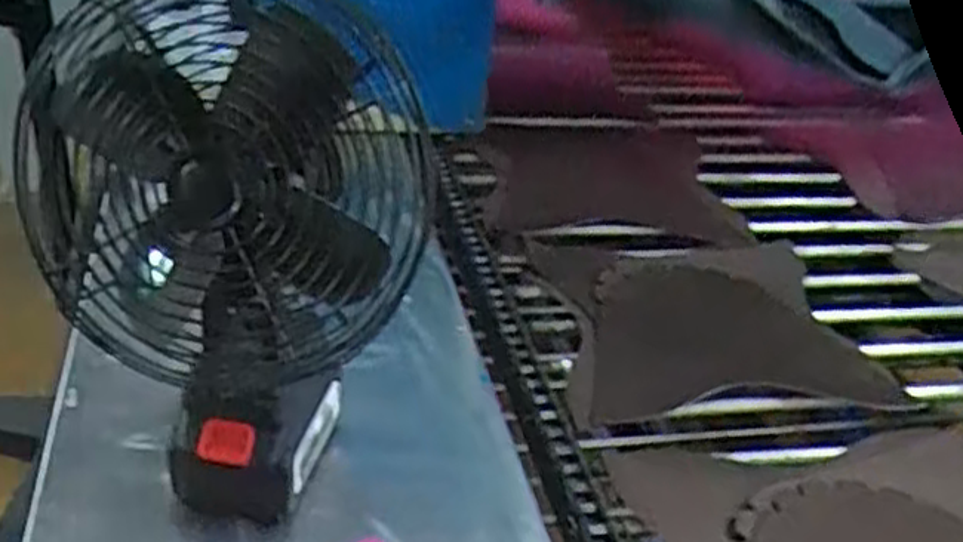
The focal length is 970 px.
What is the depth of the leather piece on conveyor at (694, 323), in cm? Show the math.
Endpoints: (569, 407), (899, 385)
Actual size ≈ 28.5 cm
Size in the image = √((899 - 569)² + (407 - 385)²) = 331 px
Distance = focal length × actual size / size in the image = 970 × 28.5 / 331 = 83.5 cm
